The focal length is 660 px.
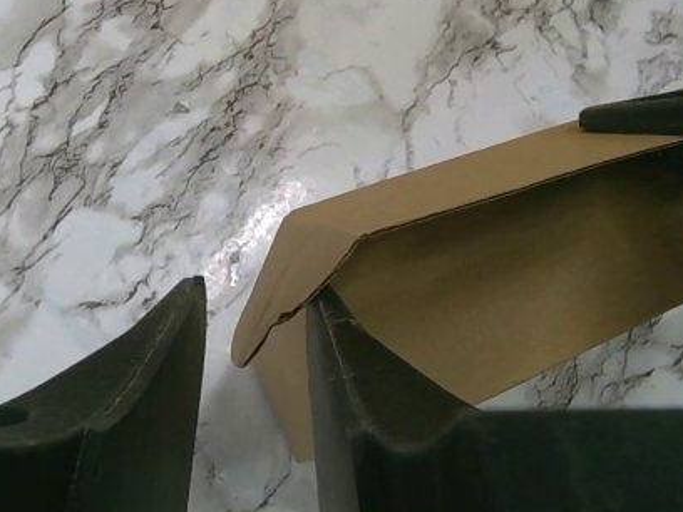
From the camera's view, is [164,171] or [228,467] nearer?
[228,467]

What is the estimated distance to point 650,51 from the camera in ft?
1.150

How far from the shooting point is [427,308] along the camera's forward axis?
16.9 cm

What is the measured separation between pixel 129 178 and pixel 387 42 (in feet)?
0.456

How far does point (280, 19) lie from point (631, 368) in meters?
0.219

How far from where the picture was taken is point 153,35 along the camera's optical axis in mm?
281

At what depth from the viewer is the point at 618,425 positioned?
35 mm

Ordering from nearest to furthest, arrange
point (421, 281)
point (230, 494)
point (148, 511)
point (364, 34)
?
1. point (148, 511)
2. point (421, 281)
3. point (230, 494)
4. point (364, 34)

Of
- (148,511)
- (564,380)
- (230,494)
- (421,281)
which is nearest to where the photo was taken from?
(148,511)

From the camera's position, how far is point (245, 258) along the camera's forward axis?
263 mm

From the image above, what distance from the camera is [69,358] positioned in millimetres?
235

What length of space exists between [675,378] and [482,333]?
16.6 cm

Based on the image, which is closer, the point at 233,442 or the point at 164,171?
the point at 233,442

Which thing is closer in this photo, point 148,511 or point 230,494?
point 148,511

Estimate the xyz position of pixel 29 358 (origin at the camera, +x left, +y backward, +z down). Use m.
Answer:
(0.113, -0.231, 0.038)

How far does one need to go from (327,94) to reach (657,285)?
0.163 metres

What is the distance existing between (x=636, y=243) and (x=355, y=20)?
0.590 feet

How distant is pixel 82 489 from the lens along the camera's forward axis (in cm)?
6.3

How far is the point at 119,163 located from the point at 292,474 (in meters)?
0.139

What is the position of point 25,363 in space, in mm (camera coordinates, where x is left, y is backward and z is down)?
(114, -230, 39)

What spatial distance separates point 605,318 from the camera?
0.182 metres

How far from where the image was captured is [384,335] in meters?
0.165

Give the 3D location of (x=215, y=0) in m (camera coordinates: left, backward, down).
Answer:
(0.059, -0.294, -0.119)
